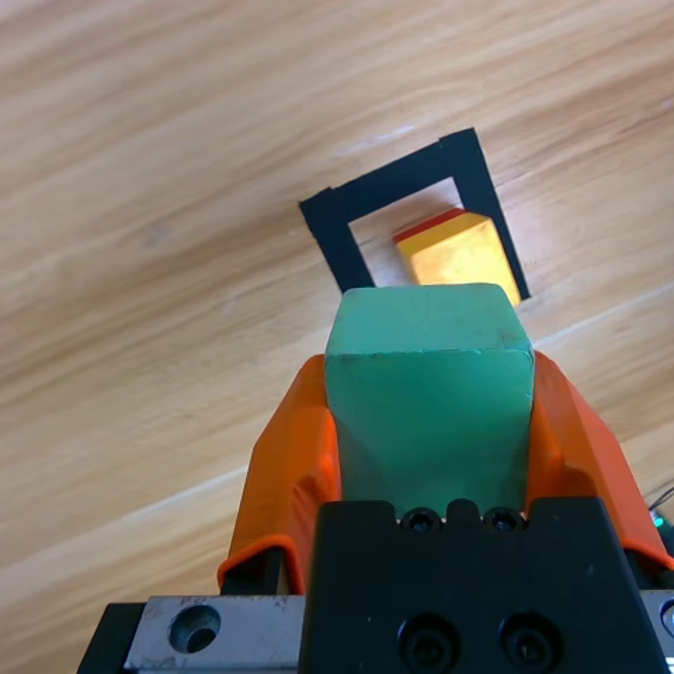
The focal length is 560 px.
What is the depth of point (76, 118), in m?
0.28
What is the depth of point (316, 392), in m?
0.12
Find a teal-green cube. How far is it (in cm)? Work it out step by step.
Pixel: (430, 364)
Endpoints: (329, 404), (531, 396)
Apparent size = sqrt((531 - 329)^2 + (404 - 396)^2) = 202 px
Actual size ≈ 4.2 cm
Depth = focal length * actual size / apparent size = 560 * 4.2 / 202 = 11.6 cm
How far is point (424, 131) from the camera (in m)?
0.29
